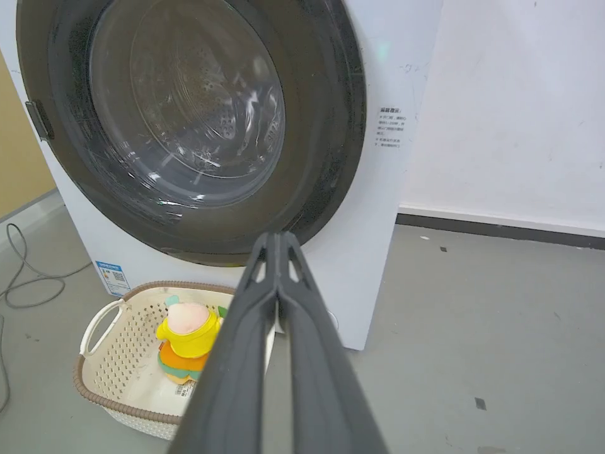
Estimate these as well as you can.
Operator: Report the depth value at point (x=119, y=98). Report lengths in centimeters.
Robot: Around 44.6 centimeters.
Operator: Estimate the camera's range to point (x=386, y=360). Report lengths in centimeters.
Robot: Around 63.6 centimeters.
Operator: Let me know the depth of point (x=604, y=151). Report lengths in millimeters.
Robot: Maybe 803 millimeters.
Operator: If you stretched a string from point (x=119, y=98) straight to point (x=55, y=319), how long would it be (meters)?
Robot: Somewhere around 0.573 meters.
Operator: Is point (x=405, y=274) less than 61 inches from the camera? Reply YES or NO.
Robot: YES
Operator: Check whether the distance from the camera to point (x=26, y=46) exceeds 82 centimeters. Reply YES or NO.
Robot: NO
